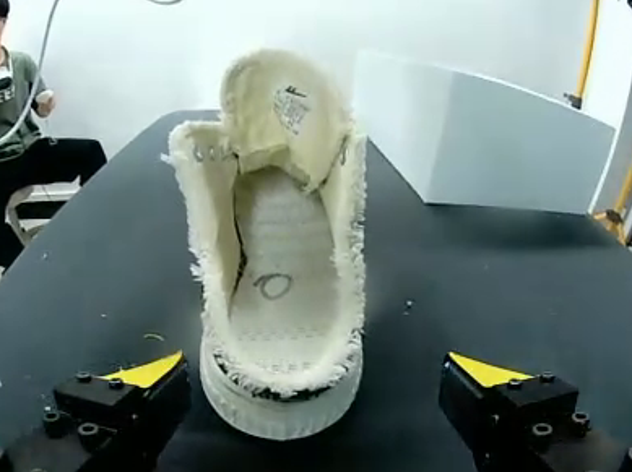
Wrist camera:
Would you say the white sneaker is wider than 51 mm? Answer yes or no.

yes

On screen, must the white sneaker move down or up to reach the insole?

down

